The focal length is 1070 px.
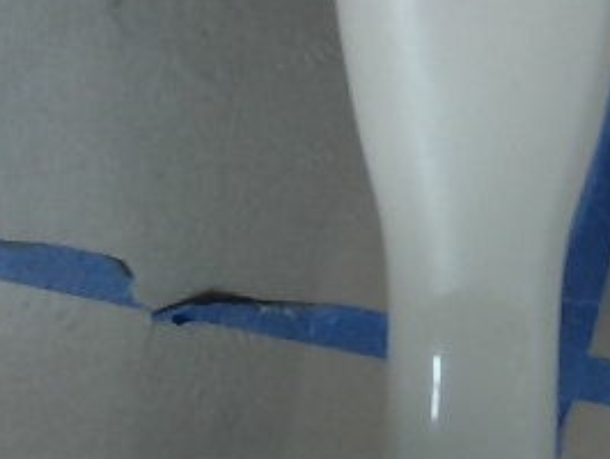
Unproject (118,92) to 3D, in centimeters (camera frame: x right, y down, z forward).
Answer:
(-3.4, -2.5, 19.8)

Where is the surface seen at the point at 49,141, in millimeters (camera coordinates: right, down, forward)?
(-47, -17, 204)

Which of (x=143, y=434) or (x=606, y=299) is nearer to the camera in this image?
(x=606, y=299)

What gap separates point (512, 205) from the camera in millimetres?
134

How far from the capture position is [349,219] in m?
0.198

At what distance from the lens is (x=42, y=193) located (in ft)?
0.682

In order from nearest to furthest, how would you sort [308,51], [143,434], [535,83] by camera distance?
[535,83], [308,51], [143,434]

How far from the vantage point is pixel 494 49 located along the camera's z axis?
0.128m

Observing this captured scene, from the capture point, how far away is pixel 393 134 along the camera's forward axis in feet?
0.437

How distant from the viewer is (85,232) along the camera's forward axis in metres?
0.209

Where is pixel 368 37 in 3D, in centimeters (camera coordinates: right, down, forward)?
(0.8, -2.4, 13.1)

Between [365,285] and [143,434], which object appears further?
[143,434]

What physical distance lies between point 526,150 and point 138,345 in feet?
0.357

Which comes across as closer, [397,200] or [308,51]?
[397,200]

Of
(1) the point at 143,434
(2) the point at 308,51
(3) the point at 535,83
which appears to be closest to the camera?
(3) the point at 535,83

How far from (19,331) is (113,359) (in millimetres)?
19

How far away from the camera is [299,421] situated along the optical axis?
21.6 centimetres

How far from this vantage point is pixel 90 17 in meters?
0.193

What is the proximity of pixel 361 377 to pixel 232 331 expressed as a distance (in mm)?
27

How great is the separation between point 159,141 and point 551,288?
0.291 ft

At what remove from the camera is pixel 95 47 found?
0.195 meters

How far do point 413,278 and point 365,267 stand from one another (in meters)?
0.064
